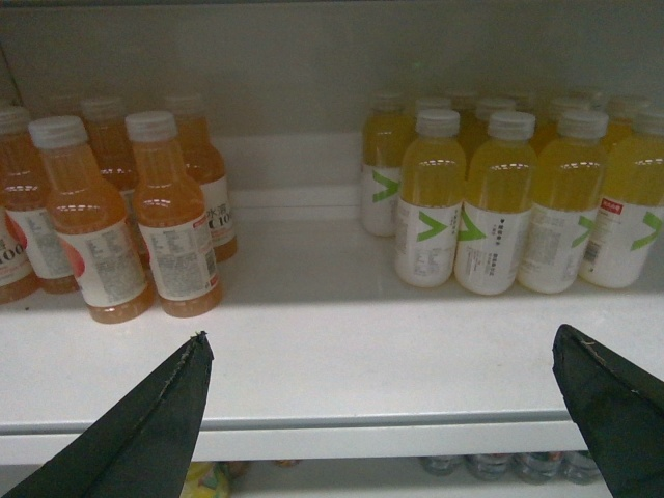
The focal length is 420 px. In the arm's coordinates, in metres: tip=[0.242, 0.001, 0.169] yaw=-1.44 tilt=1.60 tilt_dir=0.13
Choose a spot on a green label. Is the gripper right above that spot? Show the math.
Green label: pixel (386, 194)
Going straight down, the gripper lands: below the picture
Gap right in the picture ≈ 0.042 m
Gap up in the picture ≈ 0.384 m
Picture right, in the arm's axes = (cos(yaw), sin(yaw)) = (cos(-1.44), sin(-1.44)) = (0.130, -0.991)
Picture up, in the arm's axes = (-sin(yaw), cos(yaw)) = (0.991, 0.130)
Move = gap right · picture right + gap up · picture up = 0.042 · (0.130, -0.991) + 0.384 · (0.991, 0.130) = (0.386, 0.008) m
New position = tip + move = (0.242, 0.001) + (0.386, 0.008) = (0.628, 0.009) m
Distance to move = √(0.386² + 0.008²) = 0.386 m
Lined up (within 0.02 m)? 0.386 ≥ 0.02, so no
